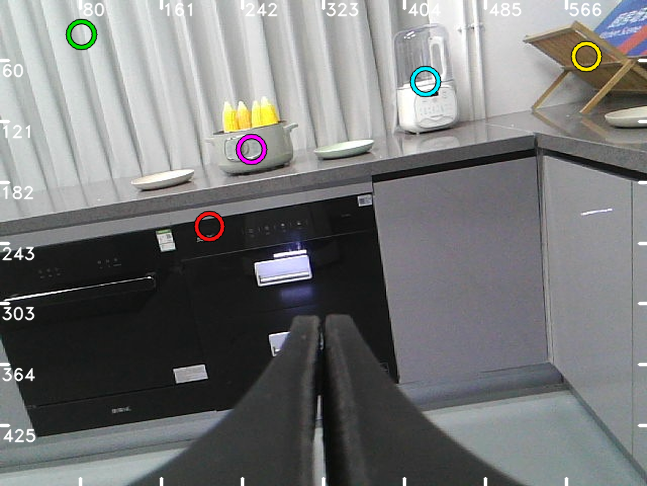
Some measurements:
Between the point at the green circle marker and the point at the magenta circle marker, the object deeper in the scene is the point at the green circle marker.
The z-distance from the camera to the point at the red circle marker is 1.46 meters.
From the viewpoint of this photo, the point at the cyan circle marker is 1.79 meters away.
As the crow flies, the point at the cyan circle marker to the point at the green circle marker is 1.31 meters.
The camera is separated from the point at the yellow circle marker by 1.60 meters.
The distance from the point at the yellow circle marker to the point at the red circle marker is 1.29 meters.
